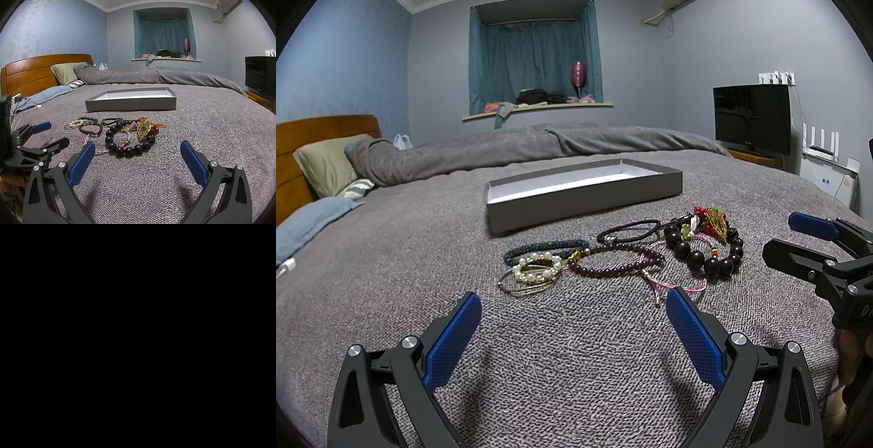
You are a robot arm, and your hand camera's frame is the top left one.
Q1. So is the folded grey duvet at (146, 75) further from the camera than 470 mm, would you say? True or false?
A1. true

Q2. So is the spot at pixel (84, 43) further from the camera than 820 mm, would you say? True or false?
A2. true

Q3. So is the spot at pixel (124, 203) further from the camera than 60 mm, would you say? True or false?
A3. true

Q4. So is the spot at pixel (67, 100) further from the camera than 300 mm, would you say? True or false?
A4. true

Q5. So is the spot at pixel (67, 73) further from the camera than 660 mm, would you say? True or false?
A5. true

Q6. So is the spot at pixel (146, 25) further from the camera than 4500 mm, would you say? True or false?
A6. false

